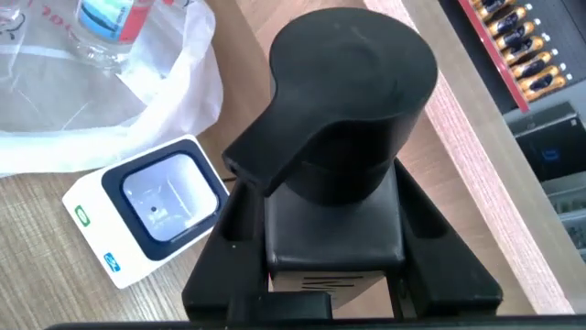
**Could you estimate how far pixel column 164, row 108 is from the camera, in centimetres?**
approximately 30.3 cm

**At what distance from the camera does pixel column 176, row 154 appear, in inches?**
approximately 11.1 in

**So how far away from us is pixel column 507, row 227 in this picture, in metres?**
approximately 0.280 m

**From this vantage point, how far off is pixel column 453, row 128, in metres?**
approximately 0.275 m

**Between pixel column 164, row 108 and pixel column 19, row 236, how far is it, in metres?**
approximately 0.158 m

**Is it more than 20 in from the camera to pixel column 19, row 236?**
no

